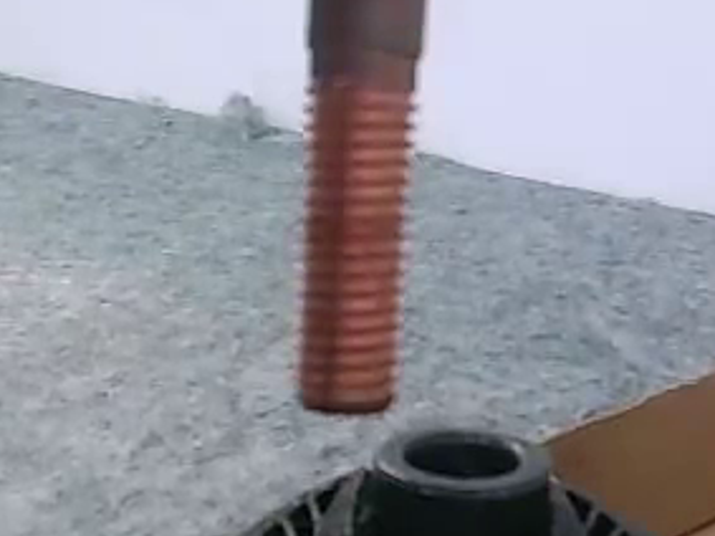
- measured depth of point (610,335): 37.5 cm
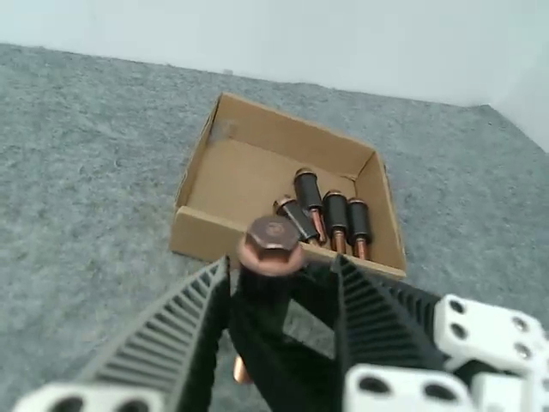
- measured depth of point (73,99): 34.0 cm
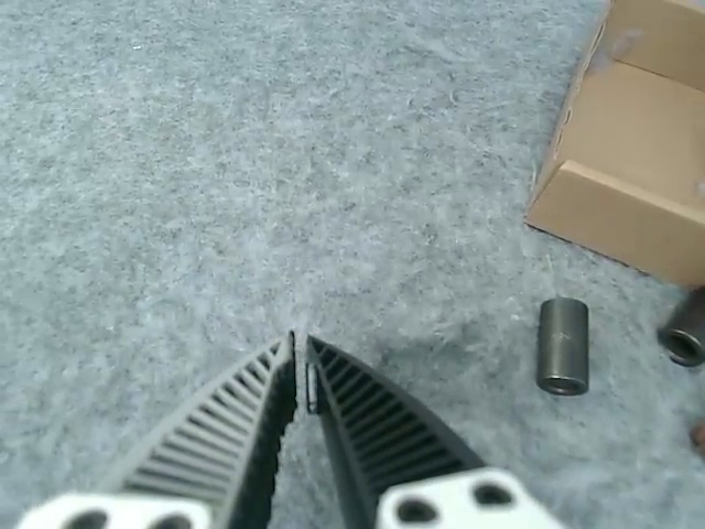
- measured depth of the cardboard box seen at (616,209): 21.4 cm
